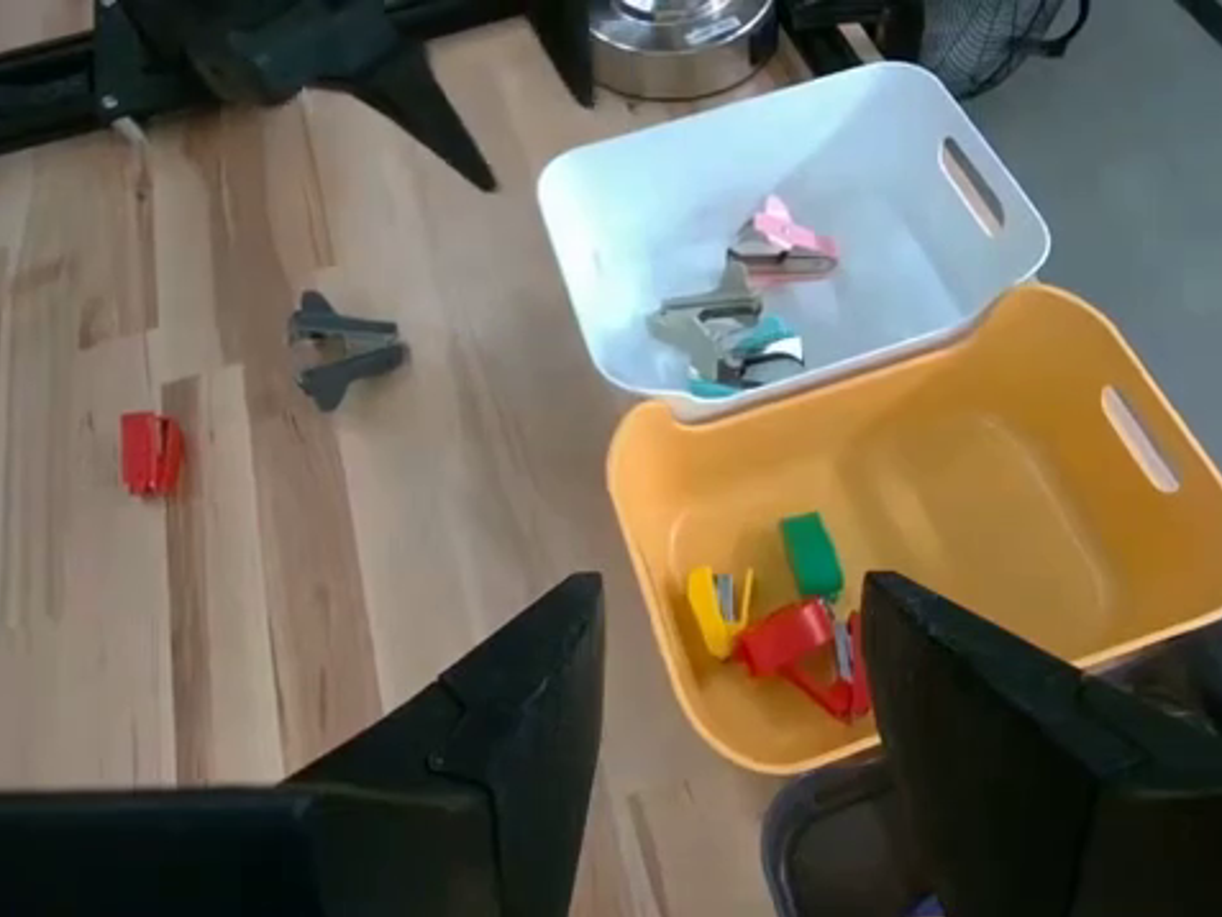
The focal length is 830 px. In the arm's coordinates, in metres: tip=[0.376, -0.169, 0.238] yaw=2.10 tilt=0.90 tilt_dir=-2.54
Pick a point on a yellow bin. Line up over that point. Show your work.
Yellow bin: pixel (1164, 549)
Spot straight below the gripper: (749, 831)
Error right in the image ≈ 0.163 m
Error up in the image ≈ 0.092 m
Image right, in the arm's axes = (cos(yaw), sin(yaw)) = (cos(2.10), sin(2.10)) = (-0.505, 0.863)
Image up, in the arm's axes = (-sin(yaw), cos(yaw)) = (-0.863, -0.505)
Move = error right * image right + error up * image up = 0.163 * (-0.505, 0.863) + 0.092 * (-0.863, -0.505) = (-0.162, 0.094) m
Goal = tip + move = (0.376, -0.169) + (-0.162, 0.094) = (0.214, -0.075) m
Distance to move = sqrt((-0.162)^2 + 0.094^2) = 0.187 m
Lined up before the move (within 0.02 m)? 0.187 >= 0.02, so no
